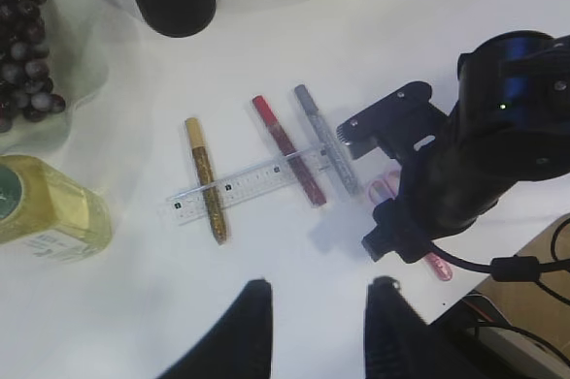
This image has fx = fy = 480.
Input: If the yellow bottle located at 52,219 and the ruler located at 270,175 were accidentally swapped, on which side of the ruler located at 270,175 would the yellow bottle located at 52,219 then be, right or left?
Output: Right.
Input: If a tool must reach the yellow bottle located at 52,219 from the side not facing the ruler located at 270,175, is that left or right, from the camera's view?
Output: Left.
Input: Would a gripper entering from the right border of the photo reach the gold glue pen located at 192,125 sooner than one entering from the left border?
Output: No.
